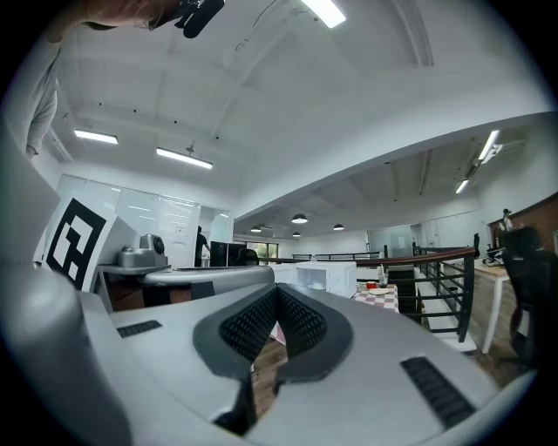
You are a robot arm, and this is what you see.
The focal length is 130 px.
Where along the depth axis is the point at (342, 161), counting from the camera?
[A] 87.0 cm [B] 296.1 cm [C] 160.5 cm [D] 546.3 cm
C
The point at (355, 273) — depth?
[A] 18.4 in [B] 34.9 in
B
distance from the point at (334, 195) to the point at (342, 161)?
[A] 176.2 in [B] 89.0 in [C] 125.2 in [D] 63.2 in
C
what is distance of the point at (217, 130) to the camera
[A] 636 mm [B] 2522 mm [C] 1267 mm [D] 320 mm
B
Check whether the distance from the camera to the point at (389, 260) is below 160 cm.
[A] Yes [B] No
A
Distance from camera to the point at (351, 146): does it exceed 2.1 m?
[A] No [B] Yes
A
